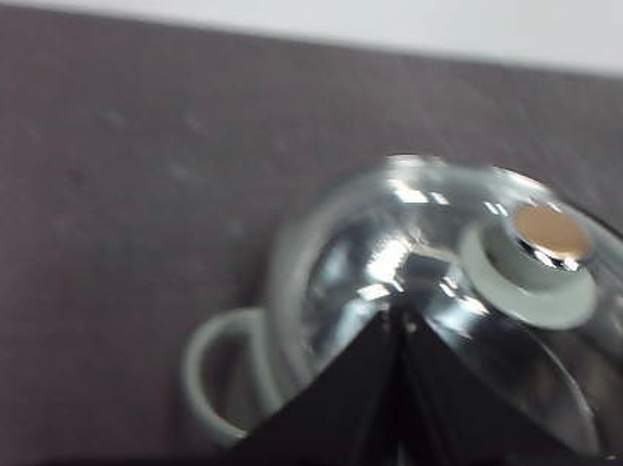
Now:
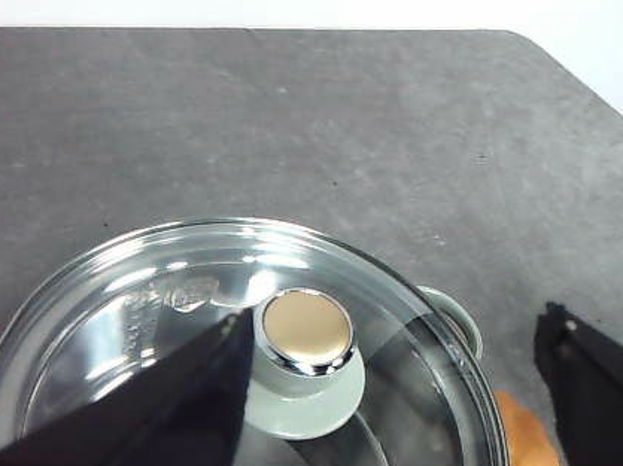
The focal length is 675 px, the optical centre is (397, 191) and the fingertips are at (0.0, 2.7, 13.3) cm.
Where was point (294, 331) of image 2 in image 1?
[538, 231]
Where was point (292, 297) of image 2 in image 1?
[539, 207]
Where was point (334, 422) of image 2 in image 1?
[559, 320]
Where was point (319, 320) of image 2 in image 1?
[562, 232]
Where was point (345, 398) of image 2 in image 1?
[570, 304]
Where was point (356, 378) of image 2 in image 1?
[583, 295]
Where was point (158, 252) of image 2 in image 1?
[418, 182]
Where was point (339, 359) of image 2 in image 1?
[574, 263]
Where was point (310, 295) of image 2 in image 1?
[558, 212]
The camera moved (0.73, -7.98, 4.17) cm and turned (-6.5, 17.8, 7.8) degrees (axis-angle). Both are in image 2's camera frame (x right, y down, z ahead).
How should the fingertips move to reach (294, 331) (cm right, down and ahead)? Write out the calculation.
In image 1: (538, 231)
Lens distortion: small
Without the rotation = (538, 231) rotated by (6.5, -17.8, -7.8) degrees = (325, 149)
Parallax in y = 149 - 331 = -182 px
Pixels from centre = 149 - 191 = -42 px
Depth = (focal length × move down - pixels from centre × move ahead) / parallax = (675 × (-7.98) - (-42) × 4.17) / (-182) = (-5386.5 - (-175.14)) / (-182) = -5211.36 / (-182) = 28.6 cm
Right of the camera = (x - centre x) × depth / focal length = (294 - 397) × 28.6 / 675 = -4.4 cm
Down from the camera = (y - centre y) × depth / focal length = (331 - 191) × 28.6 / 675 = 5.9 cm
From the fingertips = (right, down, depth) - fingertips = (-4.4, 5.9, 28.6) - (0.0, 2.7, 13.3) = (-4.4, 3.2, 15.3) cm
Between the fingers? no
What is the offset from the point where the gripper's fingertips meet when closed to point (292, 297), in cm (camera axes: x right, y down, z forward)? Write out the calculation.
In image 1: (539, 207)
Lens distortion: small
Without the rotation = (539, 207) rotated by (6.5, -17.8, -7.8) degrees = (323, 125)
Parallax in y = 125 - 297 = -172 px
Pixels from centre = 125 - 191 = -66 px
Depth = (focal length × move down - pixels from centre × move ahead) / parallax = (675 × (-7.98) - (-66) × 4.17) / (-172) = (-5386.5 - (-275.22)) / (-172) = -5111.28 / (-172) = 29.7 cm
Right of the camera = (x - centre x) × depth / focal length = (292 - 397) × 29.7 / 675 = -4.6 cm
Down from the camera = (y - centre y) × depth / focal length = (297 - 191) × 29.7 / 675 = 4.7 cm
From the fingertips = (right, down, depth) - fingertips = (-4.6, 4.7, 29.7) - (0.0, 2.7, 13.3) = (-4.6, 2.0, 16.4) cm
Between the fingers? no
